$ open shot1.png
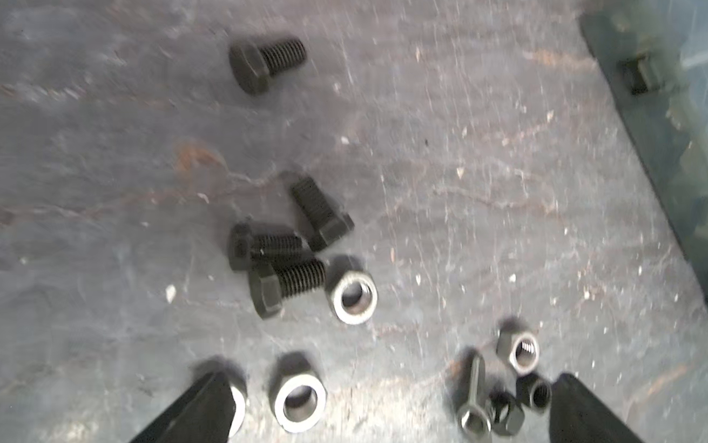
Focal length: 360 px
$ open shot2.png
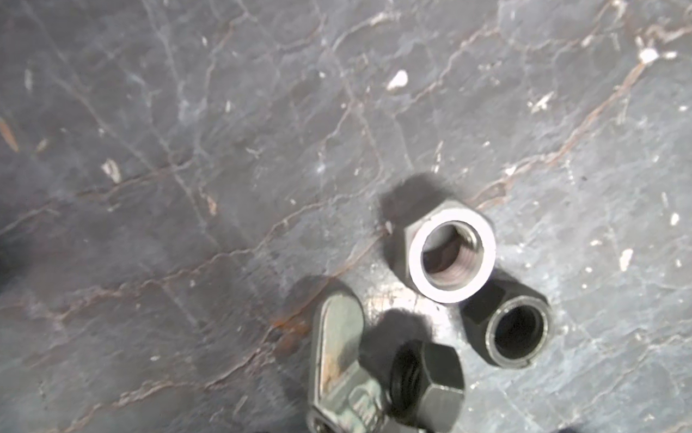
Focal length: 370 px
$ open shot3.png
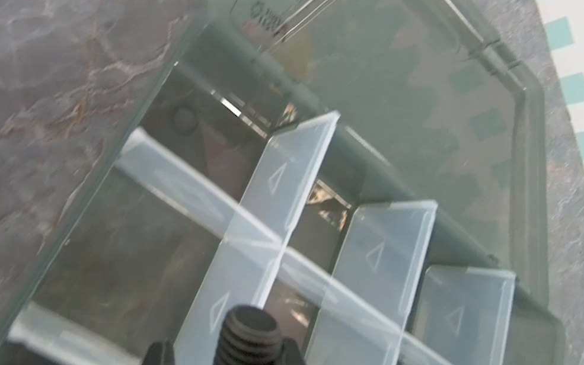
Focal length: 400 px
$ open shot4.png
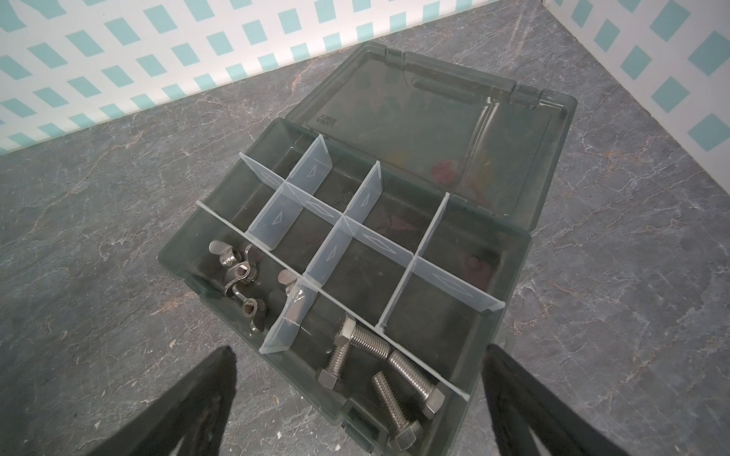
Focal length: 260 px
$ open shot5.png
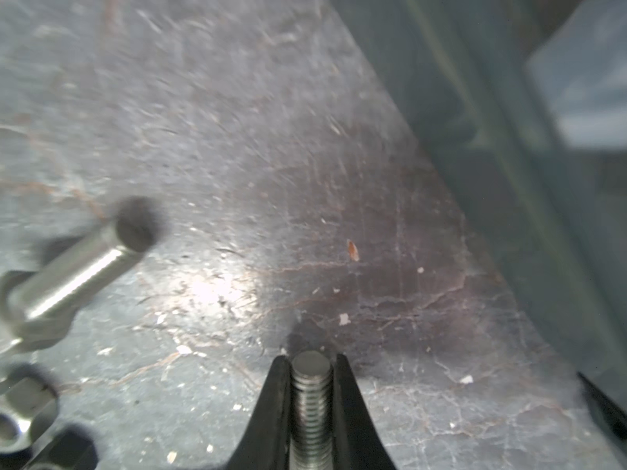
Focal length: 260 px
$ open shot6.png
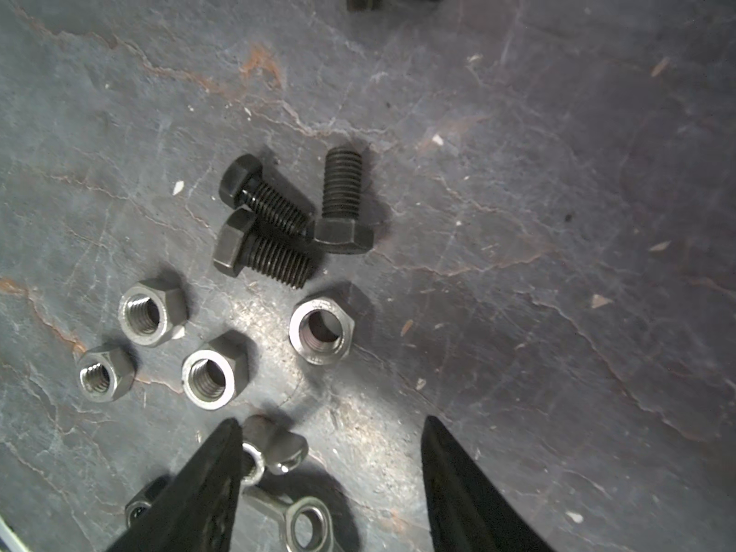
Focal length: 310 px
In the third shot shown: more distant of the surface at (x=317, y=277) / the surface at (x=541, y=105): the surface at (x=541, y=105)
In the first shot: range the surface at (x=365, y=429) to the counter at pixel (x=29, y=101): 8 inches
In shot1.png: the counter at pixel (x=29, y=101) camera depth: 6 inches
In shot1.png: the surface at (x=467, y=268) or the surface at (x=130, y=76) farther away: the surface at (x=467, y=268)
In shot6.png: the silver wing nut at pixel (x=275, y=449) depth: 5 inches
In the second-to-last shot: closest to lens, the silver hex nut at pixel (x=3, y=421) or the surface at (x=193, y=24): the surface at (x=193, y=24)
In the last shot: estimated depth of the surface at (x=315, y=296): 5 inches
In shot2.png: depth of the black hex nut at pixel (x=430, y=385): 3 inches
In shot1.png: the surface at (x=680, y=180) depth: 10 inches
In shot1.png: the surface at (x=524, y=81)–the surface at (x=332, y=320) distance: 8 inches
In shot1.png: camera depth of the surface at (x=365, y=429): 8 inches
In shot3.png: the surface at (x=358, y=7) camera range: 11 inches
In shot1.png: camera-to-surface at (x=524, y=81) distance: 9 inches
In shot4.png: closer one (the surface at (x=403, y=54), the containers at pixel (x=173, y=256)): the containers at pixel (x=173, y=256)
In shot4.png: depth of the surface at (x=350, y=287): 10 inches
